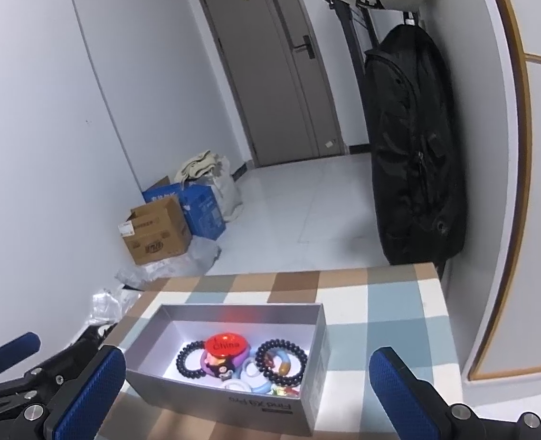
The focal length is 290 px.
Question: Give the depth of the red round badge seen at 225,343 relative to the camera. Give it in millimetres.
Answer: 267

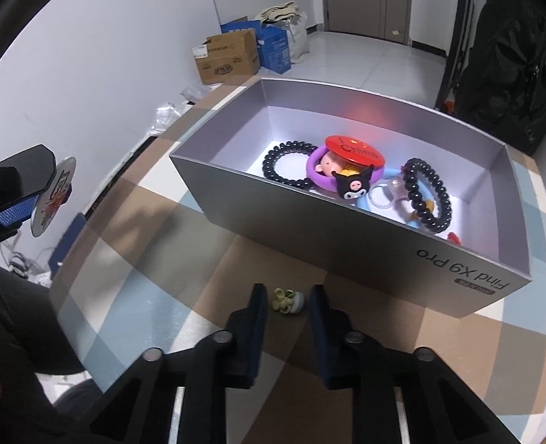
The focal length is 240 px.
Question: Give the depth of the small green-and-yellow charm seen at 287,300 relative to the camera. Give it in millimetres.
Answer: 121

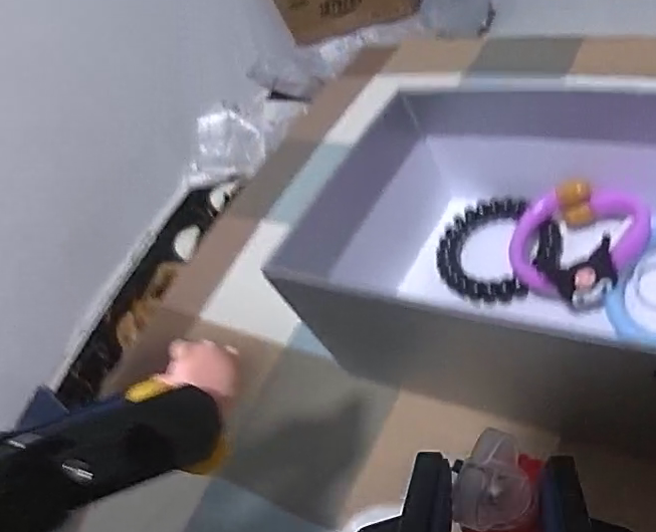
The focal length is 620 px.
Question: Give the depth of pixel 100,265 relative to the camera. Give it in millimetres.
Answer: 1067

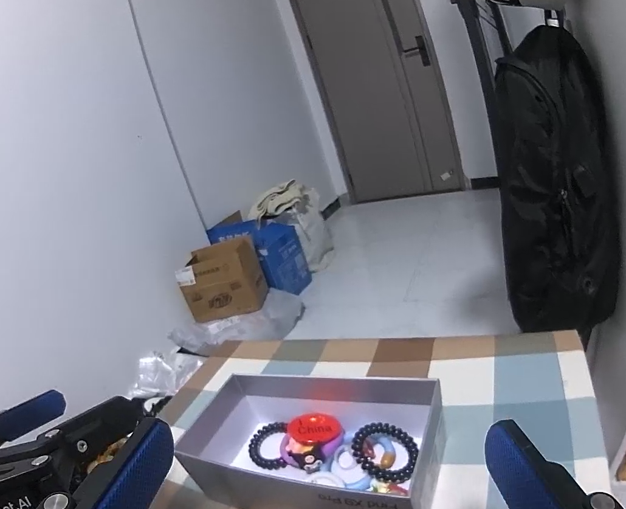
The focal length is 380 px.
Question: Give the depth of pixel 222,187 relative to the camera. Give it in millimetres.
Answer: 1639

